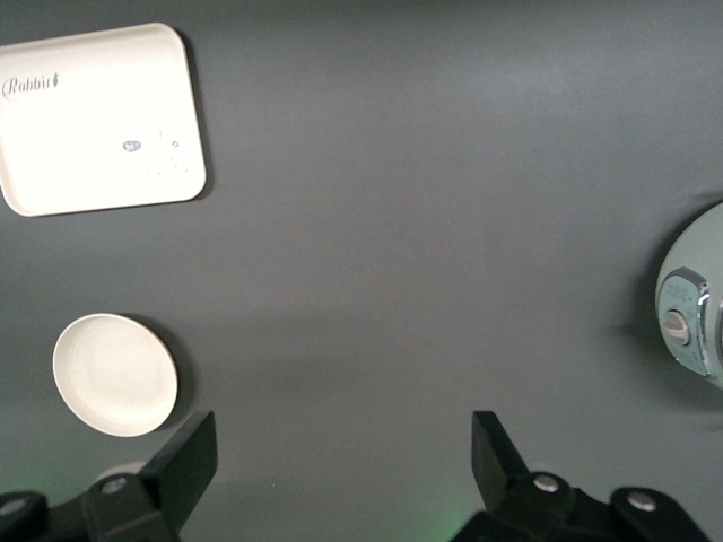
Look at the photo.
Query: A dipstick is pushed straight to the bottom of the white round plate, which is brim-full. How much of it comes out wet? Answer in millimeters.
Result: 19 millimeters
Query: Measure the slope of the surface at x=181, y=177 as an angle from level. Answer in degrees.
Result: 2 deg
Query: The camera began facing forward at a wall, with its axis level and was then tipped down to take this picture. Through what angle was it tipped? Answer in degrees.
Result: 76 deg
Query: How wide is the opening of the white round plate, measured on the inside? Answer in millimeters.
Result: 181 millimeters
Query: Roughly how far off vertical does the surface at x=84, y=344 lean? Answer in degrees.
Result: 72 deg
